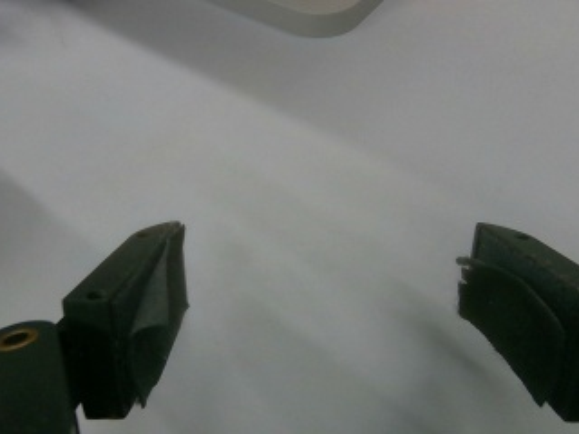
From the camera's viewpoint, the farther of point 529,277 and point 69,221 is point 69,221.
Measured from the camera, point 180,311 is 3.6 inches away.
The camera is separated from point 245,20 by 8.0 inches.
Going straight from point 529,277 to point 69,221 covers 5.5 inches.
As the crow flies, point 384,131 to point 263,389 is 4.2 inches.
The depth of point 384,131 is 6.3 inches.
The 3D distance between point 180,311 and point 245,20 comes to 6.6 inches.
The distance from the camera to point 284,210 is 5.5 inches.
